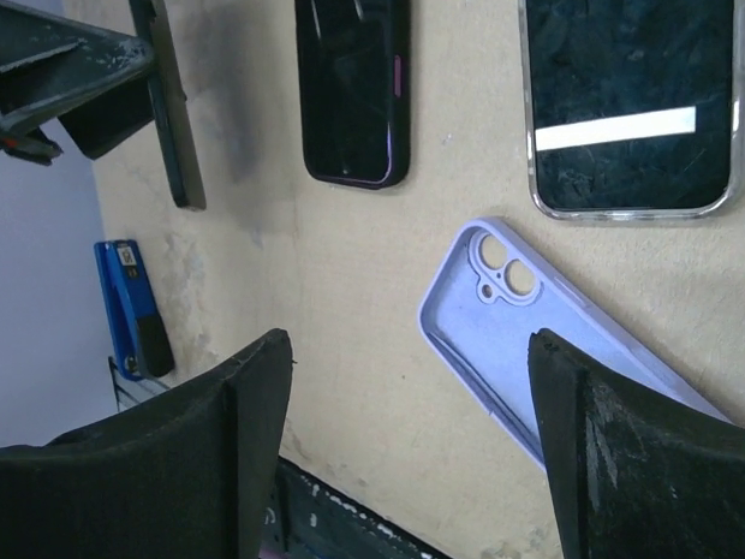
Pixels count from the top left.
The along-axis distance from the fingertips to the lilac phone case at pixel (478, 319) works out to 6.4 centimetres.
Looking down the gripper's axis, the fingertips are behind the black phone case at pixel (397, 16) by 16.5 centimetres.
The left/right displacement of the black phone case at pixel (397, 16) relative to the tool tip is 0.7 centimetres left.
